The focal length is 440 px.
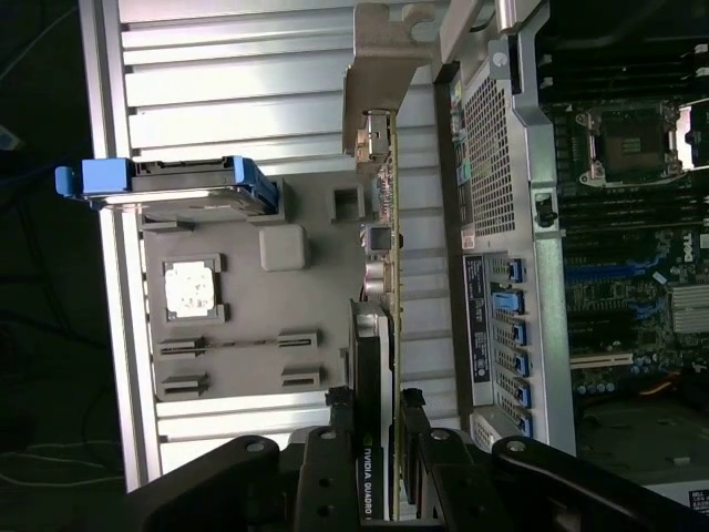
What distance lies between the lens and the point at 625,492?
8.2 centimetres

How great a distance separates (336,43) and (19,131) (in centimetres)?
127.9

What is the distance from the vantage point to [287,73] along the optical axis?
41.7 cm

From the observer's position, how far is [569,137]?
15.89 inches

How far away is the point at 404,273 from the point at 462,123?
0.477 ft

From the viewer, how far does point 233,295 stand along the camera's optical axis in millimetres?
416

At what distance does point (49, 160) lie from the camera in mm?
1245

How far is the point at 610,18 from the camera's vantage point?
0.359 m

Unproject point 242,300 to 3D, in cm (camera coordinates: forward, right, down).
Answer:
(41.6, -10.6, 2.8)

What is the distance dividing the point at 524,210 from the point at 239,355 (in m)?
0.287

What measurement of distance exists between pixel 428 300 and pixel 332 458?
0.339 meters

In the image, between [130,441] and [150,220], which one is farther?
[130,441]

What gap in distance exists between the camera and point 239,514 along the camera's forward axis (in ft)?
0.309

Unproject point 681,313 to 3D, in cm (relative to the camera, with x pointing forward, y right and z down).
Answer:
(40.8, 31.1, 3.9)

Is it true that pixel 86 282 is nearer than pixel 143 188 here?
No

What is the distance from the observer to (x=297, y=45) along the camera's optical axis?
0.416m

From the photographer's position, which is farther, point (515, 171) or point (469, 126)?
point (469, 126)

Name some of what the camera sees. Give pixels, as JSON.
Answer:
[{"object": "gpu", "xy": [384, 222]}]
